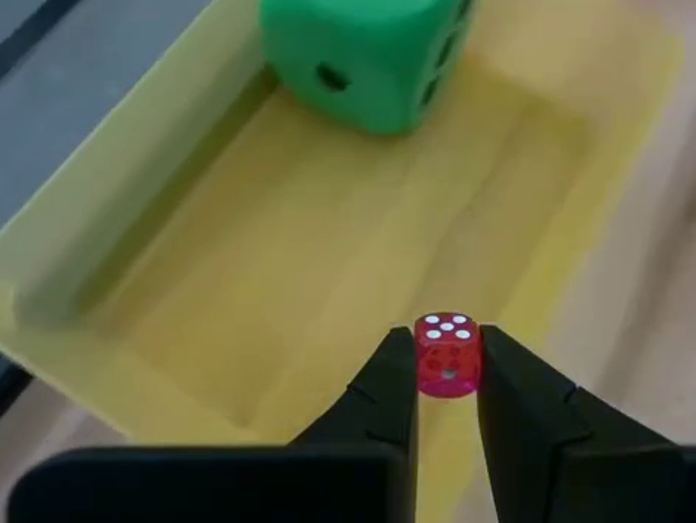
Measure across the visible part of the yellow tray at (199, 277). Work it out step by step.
True size ~ 26.4 cm
Edge pixels: (17, 216), (607, 216)
Size in the image = 607 - 17 = 590 px
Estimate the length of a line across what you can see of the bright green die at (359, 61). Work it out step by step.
True size ~ 8.9 cm
Edge pixels: (268, 61), (452, 61)
Size in the image = 452 - 268 = 184 px
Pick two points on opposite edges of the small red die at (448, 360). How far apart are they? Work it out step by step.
True size ~ 1.7 cm
Edge pixels: (446, 313), (451, 396)
Size in the image = sqrt((451 - 446)**2 + (396 - 313)**2) = 83 px
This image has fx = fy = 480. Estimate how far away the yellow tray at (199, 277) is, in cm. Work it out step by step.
Depth = focal length * true size / size in the image = 480 * 26.4 / 590 = 21.5 cm
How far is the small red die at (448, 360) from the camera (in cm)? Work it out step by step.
Depth = focal length * true size / size in the image = 480 * 1.7 / 83 = 9.8 cm
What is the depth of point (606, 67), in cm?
28.2
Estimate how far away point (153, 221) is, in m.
0.24
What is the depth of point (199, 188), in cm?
24.8
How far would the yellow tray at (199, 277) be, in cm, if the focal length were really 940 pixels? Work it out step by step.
Depth = focal length * true size / size in the image = 940 * 26.4 / 590 = 42.1 cm
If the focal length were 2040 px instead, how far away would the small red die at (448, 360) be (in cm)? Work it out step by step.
Depth = focal length * true size / size in the image = 2040 * 1.7 / 83 = 41.8 cm
